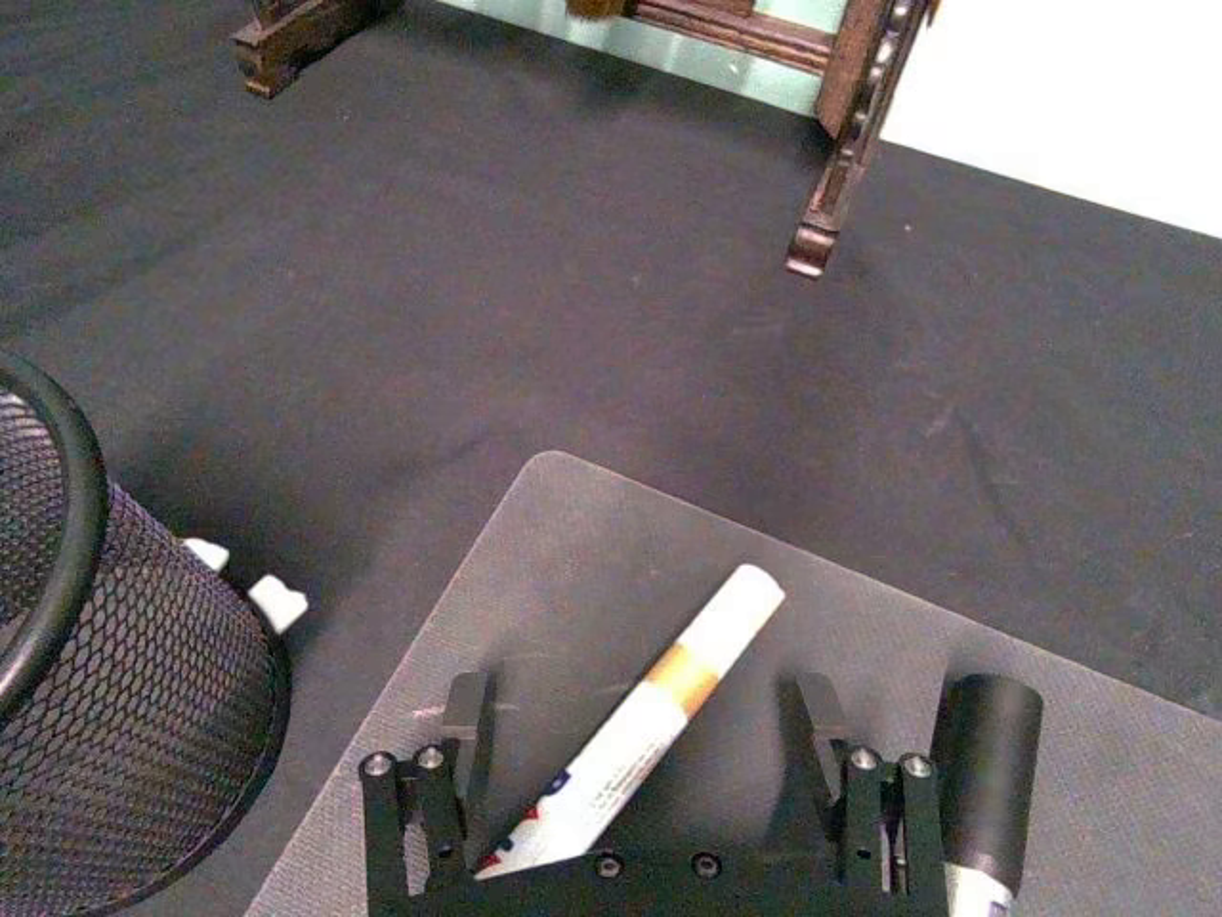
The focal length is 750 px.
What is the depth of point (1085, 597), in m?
0.21
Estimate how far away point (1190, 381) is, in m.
0.26
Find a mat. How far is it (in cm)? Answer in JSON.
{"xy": [575, 554], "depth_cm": 21.2}
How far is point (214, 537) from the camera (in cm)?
21.4
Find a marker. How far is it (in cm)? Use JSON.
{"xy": [657, 715], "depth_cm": 17.7}
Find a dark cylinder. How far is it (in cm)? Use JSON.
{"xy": [991, 734], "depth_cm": 17.2}
